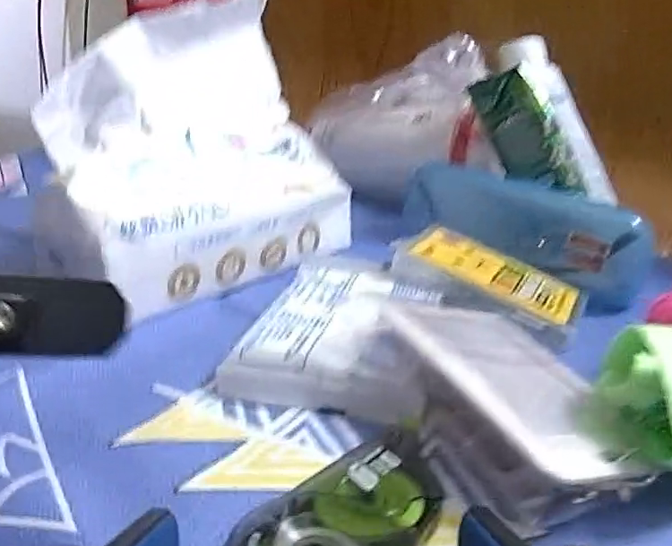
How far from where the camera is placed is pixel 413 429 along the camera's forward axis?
0.229 meters

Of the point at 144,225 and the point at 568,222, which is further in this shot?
the point at 568,222

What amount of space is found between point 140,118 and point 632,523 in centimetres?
26.9

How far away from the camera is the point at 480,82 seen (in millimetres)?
387

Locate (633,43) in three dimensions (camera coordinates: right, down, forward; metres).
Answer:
(0.215, -0.173, 0.436)

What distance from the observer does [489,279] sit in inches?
11.84

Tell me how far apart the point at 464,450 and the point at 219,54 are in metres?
0.244

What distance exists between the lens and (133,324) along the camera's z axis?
0.291m

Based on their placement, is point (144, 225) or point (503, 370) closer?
point (503, 370)

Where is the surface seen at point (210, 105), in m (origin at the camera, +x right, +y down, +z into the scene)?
(-0.065, -0.089, 0.340)

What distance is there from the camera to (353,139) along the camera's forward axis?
1.533 ft

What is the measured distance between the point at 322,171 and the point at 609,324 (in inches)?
6.63

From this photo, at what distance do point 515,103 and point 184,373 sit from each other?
9.54 inches

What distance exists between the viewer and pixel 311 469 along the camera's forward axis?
20.9cm

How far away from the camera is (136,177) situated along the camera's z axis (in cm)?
30.1

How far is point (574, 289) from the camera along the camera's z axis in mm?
323

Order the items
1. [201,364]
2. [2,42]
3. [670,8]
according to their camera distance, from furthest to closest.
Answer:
1. [2,42]
2. [670,8]
3. [201,364]

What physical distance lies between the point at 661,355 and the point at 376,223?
0.825ft

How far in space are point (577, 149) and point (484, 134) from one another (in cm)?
6.7

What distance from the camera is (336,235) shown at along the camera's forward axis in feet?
1.237

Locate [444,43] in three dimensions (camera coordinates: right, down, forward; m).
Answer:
(0.083, -0.177, 0.488)

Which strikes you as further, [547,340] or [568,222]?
[568,222]

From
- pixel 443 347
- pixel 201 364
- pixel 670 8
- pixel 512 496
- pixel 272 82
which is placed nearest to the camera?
pixel 512 496
